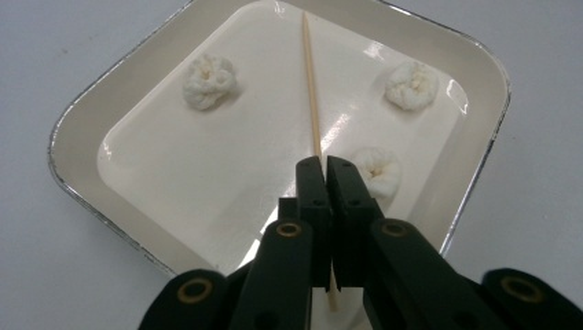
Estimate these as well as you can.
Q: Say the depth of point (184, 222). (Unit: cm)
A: roughly 11.9 cm
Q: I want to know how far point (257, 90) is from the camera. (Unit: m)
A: roughly 0.145 m
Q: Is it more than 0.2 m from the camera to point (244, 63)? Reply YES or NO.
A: NO
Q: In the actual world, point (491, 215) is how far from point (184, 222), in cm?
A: roughly 12.3 cm
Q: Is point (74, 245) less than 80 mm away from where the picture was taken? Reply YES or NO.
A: NO
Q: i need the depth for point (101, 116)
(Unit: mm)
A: roughly 130 mm
